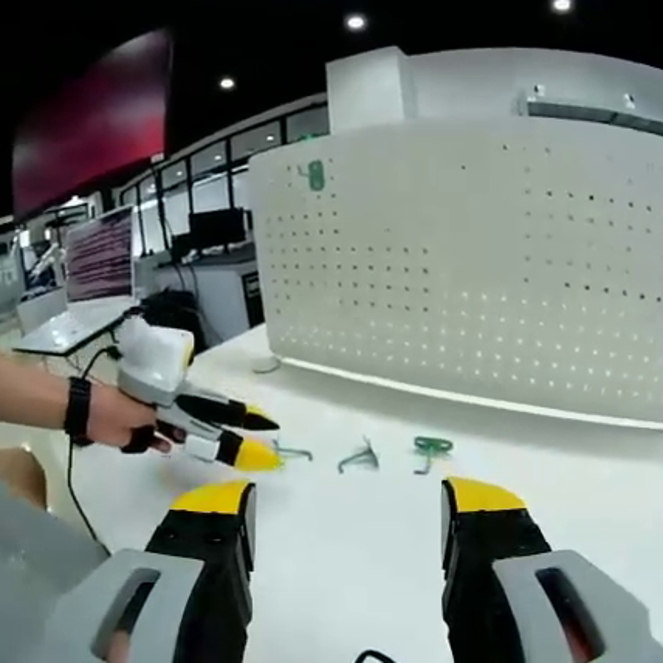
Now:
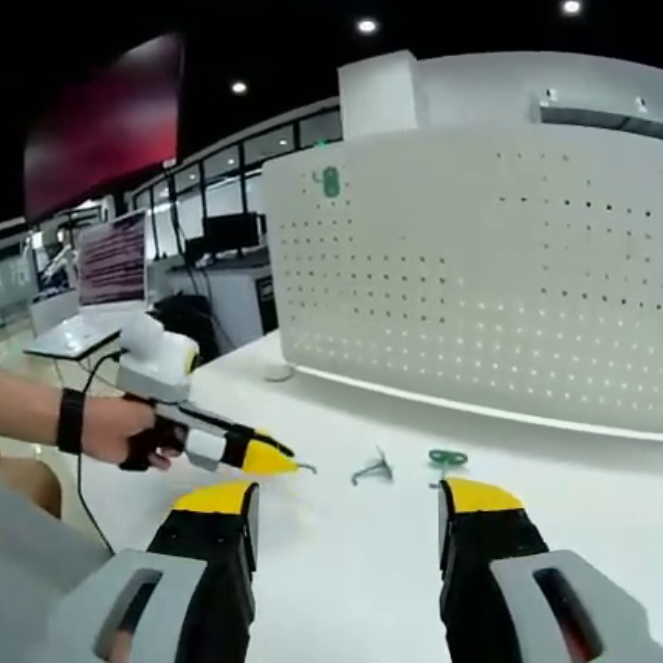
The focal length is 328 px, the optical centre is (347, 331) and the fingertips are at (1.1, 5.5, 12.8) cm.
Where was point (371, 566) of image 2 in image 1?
[360, 552]
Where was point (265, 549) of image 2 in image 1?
[261, 547]
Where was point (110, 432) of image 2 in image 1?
[114, 421]
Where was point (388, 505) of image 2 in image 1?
[375, 493]
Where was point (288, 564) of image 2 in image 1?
[279, 550]
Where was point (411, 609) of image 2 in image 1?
[405, 599]
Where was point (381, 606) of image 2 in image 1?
[373, 593]
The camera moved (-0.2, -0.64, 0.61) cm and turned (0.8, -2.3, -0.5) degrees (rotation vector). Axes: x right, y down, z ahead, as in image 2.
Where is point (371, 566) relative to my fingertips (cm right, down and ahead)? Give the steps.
Match in image 1: (360, 552)
Lens distortion: too large to triangulate
Estimated depth ≈ 22.2 cm
Right of the camera ≈ 1.9 cm
Down from the camera ≈ 19.6 cm
Offset = (right, down, depth) − fingertips = (1.9, 19.6, 22.2) − (1.1, 5.5, 12.8) = (0.8, 14.1, 9.4) cm
Between the fingers? no
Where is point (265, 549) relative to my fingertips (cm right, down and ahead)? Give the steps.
Match in image 1: (261, 547)
Lens distortion: too large to triangulate
Estimated depth ≈ 24.2 cm
Right of the camera ≈ -7.4 cm
Down from the camera ≈ 19.7 cm
Offset = (right, down, depth) − fingertips = (-7.4, 19.7, 24.2) − (1.1, 5.5, 12.8) = (-8.5, 14.2, 11.4) cm
Between the fingers? no
